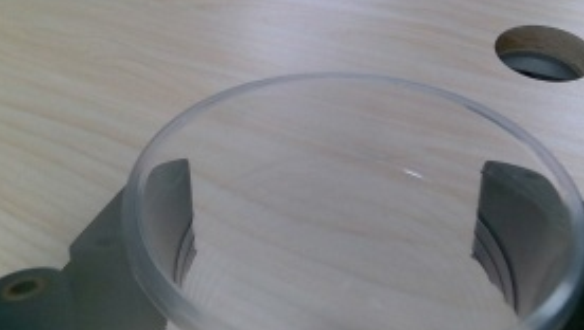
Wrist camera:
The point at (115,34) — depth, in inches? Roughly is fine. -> Depth: 11in.
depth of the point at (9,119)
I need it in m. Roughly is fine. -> Somewhere near 0.24m.
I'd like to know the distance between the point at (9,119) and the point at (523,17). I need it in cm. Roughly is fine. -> Roughly 29cm.
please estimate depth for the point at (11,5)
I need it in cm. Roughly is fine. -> Roughly 32cm.
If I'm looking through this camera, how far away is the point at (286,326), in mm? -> That's 158mm.
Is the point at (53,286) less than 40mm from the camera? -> Nope.
